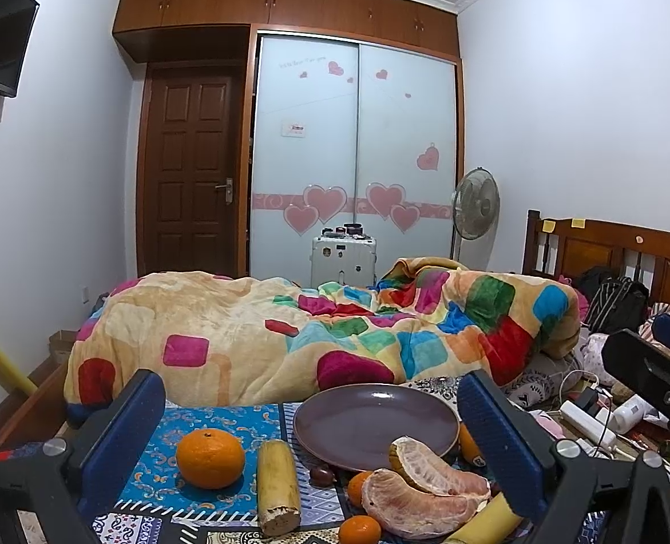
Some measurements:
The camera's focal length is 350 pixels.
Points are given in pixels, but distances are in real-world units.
The direct distance between pixel <274, 132> and pixel <542, 17> works out to 6.0 ft.
With pixel <542, 17> set to zero depth, pixel <274, 132> sits at 2.5 ft.
The camera is separated from pixel <452, 419> by 1.2 ft.
The distance from the camera to pixel <133, 11> is 5.3 ft.
